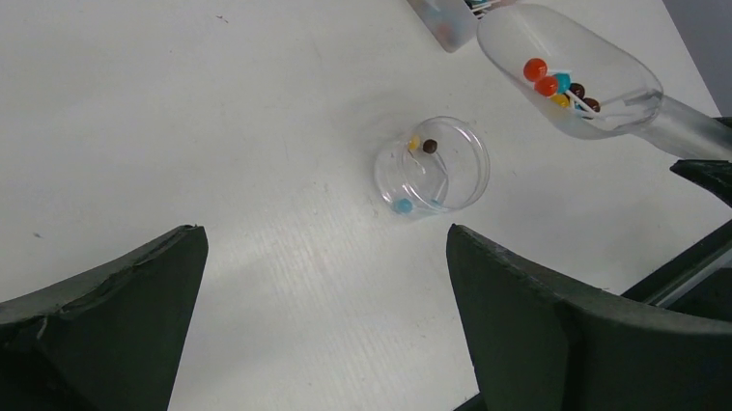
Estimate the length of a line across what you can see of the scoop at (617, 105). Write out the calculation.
Actual span: about 16.4 cm
Edge pixels: (480, 22), (705, 158)
Apparent span = sqrt((705 - 480)^2 + (158 - 22)^2) = 263 px
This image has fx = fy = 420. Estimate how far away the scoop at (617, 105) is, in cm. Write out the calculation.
Depth = focal length * actual span / apparent span = 420 * 16.4 / 263 = 26.2 cm
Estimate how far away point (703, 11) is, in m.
0.609
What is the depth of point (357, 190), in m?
0.389
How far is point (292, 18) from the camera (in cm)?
40.6
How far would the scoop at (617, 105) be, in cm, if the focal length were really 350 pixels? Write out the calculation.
Depth = focal length * actual span / apparent span = 350 * 16.4 / 263 = 21.8 cm
